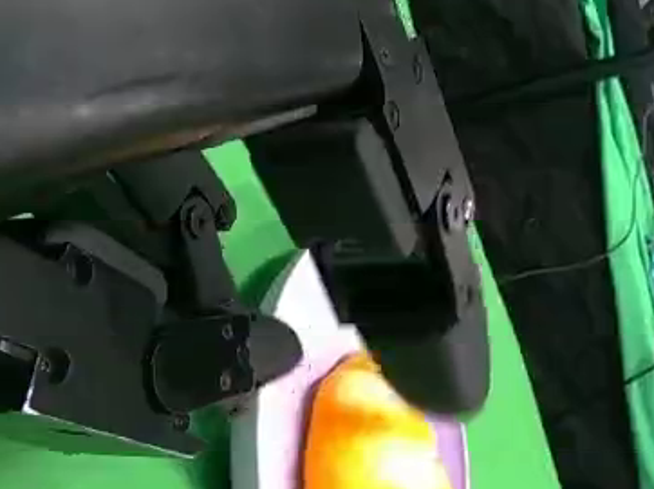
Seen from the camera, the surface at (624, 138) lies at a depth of 871 mm.
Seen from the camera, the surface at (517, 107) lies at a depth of 856 mm.
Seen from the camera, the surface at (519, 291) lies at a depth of 938 mm.
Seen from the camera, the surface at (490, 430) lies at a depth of 498 mm.
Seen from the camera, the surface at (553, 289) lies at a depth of 918 mm.
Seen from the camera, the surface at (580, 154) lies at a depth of 844 mm.
